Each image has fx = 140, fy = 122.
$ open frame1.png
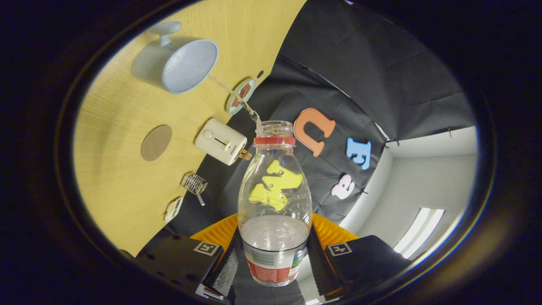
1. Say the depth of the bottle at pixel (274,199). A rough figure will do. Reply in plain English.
The distance between the lens and the bottle at pixel (274,199) is 9 centimeters.
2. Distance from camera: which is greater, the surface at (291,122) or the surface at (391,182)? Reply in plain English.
Between the surface at (291,122) and the surface at (391,182), the more distant from the lens is the surface at (391,182).
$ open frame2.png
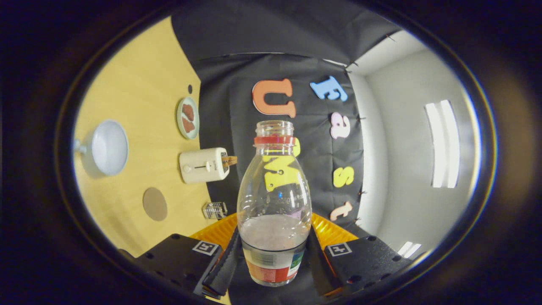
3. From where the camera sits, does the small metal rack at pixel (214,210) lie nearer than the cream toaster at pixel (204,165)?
no
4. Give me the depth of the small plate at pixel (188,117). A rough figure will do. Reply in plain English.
Measured from the camera, the small plate at pixel (188,117) is 53 centimeters away.
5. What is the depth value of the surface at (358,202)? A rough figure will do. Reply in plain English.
The depth of the surface at (358,202) is 123 centimeters.
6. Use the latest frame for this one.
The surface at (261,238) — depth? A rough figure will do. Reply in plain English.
In camera coordinates, the surface at (261,238) has a depth of 8 centimeters.
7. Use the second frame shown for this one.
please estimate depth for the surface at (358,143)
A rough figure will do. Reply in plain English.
The camera is separated from the surface at (358,143) by 115 centimeters.
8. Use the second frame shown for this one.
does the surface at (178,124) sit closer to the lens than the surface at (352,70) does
yes
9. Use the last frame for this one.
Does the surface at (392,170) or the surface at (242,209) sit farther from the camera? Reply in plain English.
Depth comparison of the surface at (392,170) and the surface at (242,209): the farther is the surface at (392,170).
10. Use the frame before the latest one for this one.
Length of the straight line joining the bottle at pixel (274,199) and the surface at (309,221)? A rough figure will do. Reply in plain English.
Measured point to point, the bottle at pixel (274,199) and the surface at (309,221) are 4 centimeters apart.
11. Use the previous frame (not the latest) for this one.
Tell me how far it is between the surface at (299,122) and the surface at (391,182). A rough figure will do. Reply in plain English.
The segment joining the surface at (299,122) and the surface at (391,182) has a length of 168 centimeters.
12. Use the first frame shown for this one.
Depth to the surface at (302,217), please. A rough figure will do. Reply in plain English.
The z-distance from the camera to the surface at (302,217) is 9 centimeters.
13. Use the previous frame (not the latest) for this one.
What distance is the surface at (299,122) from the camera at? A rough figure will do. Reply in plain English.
The photo places the surface at (299,122) at a depth of 88 centimeters.
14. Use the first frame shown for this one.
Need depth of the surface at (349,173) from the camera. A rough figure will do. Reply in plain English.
By my estimate, the surface at (349,173) is 110 centimeters from the camera.
